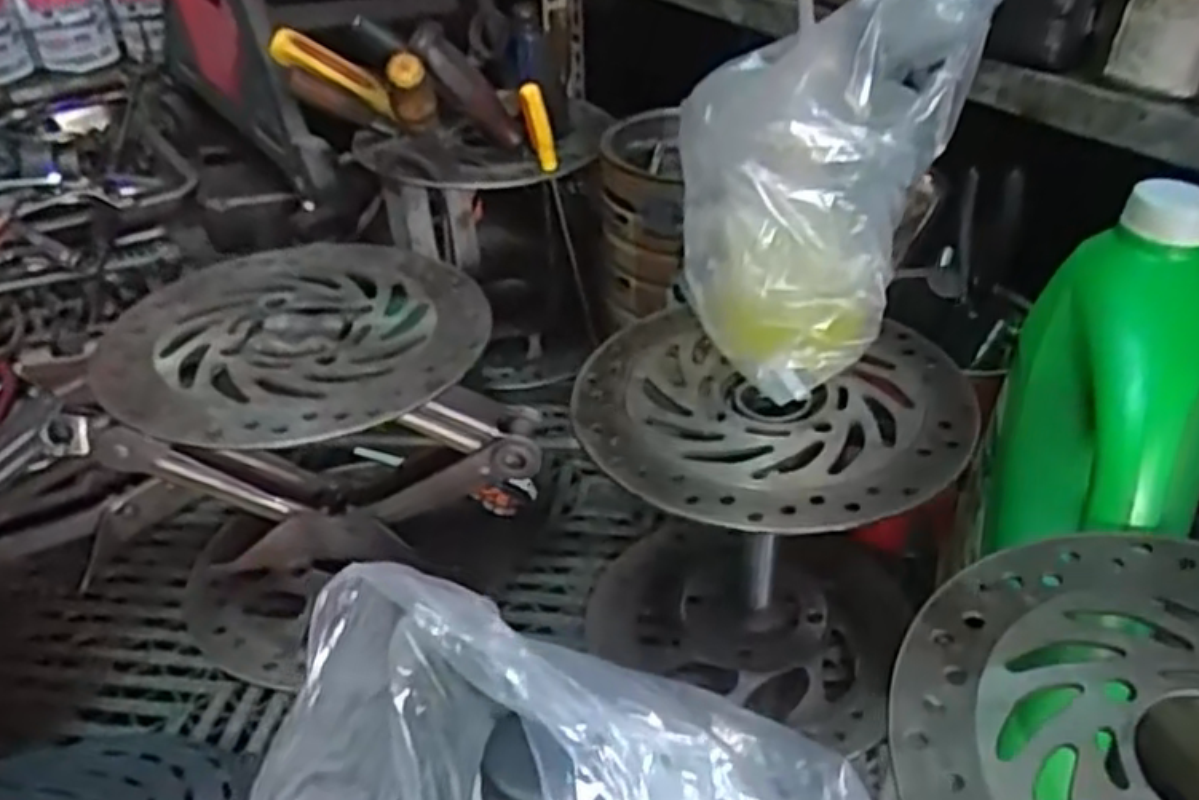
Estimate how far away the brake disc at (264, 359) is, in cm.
56.9
